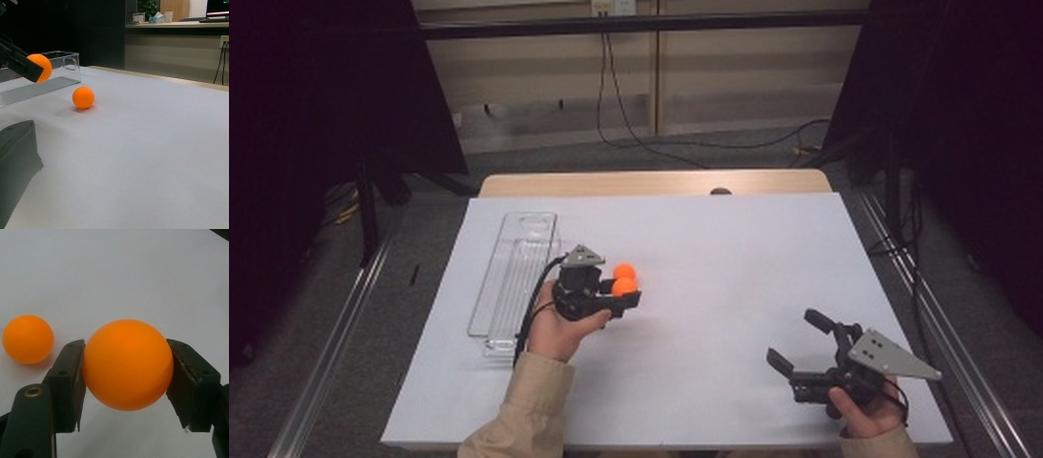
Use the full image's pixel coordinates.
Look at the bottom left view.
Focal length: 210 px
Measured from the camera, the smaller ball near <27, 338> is 15cm away.
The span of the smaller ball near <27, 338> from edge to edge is 4cm.
